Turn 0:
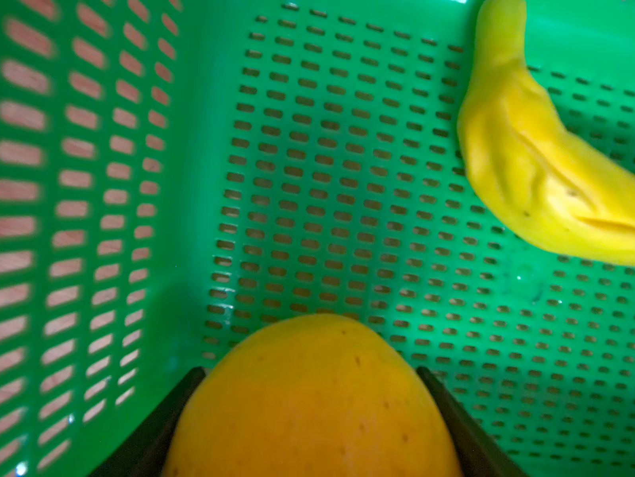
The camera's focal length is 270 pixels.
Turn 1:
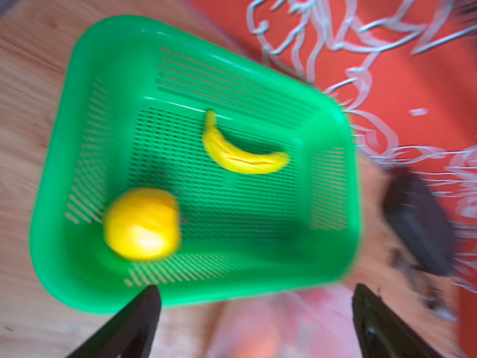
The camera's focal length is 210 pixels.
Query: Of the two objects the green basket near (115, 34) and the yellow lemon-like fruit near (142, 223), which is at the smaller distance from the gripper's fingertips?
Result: yellow lemon-like fruit
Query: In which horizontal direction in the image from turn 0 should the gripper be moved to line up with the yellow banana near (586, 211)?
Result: right
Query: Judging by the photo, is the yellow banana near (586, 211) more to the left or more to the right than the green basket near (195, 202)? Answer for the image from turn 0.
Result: right
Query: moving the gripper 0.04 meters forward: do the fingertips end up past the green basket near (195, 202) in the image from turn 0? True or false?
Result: false
